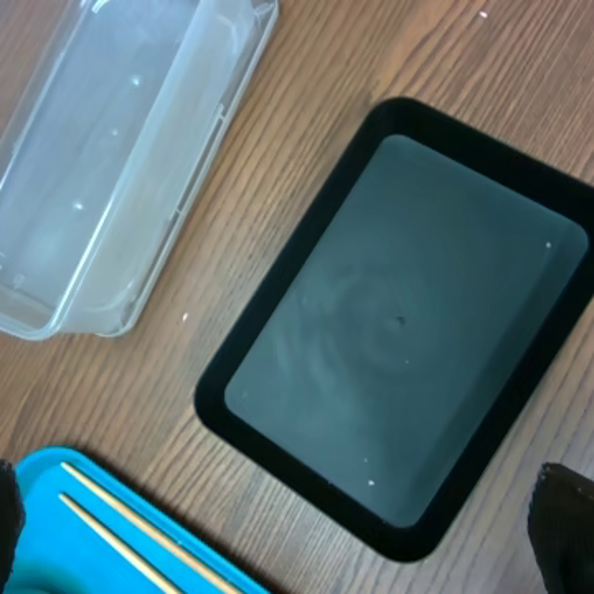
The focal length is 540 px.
lateral/vertical alignment correction for the chopstick at (180, 551)
No need to be exact.
=> left: 69 mm; down: 263 mm
How far to the left or right of where the gripper is pointing is the black tray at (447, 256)? No need to be exact.
=> right: 125 mm
Ignoring left-right and up-down, how far ahead of the fingers along the gripper's axis is the black tray? No need to be exact.
=> approx. 293 mm
Does the TCP fall short of the chopstick at (180, 551) after 300 mm along its heading? True or false?
=> false
